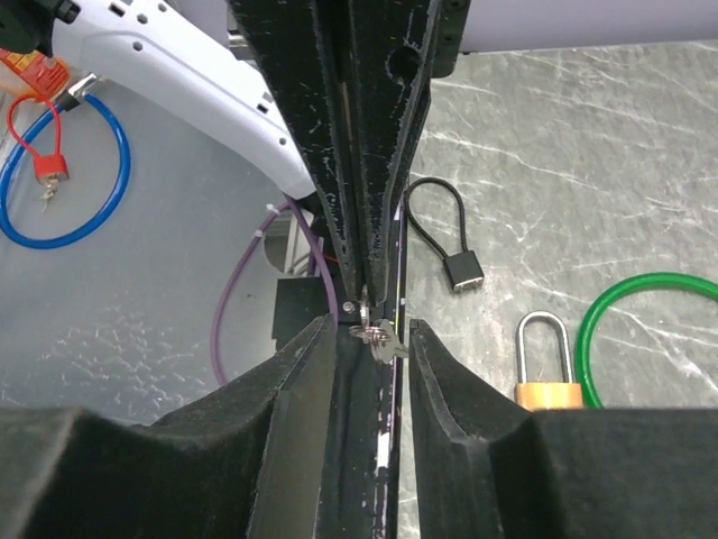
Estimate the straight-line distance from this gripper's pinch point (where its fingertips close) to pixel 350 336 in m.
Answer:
0.34

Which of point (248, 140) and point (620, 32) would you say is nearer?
point (248, 140)

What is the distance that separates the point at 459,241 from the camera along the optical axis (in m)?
0.51

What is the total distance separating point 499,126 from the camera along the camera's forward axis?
0.56 metres

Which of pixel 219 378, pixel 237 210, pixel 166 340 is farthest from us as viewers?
pixel 237 210

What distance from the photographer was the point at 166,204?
23.16 inches

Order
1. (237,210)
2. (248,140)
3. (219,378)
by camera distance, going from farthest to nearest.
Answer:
(237,210) → (219,378) → (248,140)

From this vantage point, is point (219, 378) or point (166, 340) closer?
point (219, 378)

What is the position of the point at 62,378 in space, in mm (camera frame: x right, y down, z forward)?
(-311, 115, 527)

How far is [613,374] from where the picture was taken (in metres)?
0.43

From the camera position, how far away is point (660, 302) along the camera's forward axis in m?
0.45

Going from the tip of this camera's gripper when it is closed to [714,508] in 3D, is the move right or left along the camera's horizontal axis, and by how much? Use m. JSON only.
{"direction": "right", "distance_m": 0.018}

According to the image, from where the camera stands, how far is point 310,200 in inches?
16.12

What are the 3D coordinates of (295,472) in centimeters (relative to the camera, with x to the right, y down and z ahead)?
(-1.1, 3.6, 8.7)

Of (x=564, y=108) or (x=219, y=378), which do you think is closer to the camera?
(x=219, y=378)

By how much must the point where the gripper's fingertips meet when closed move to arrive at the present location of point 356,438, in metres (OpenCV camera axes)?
(-0.005, 0.138, 0.302)

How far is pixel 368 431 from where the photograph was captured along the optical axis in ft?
1.48

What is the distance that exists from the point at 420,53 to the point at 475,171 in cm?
44.7

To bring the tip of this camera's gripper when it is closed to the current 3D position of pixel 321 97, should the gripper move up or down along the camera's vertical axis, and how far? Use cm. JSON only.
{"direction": "up", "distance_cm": 6.0}

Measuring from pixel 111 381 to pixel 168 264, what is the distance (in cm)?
13.4

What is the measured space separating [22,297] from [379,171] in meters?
0.59

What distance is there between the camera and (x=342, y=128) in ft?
0.42

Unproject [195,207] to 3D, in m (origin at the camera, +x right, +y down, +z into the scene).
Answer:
(-0.190, -0.073, 0.580)

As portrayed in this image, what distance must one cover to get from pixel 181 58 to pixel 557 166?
38.9cm

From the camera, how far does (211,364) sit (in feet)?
1.65

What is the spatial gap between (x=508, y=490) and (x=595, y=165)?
553 mm

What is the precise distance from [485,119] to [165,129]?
0.40 meters
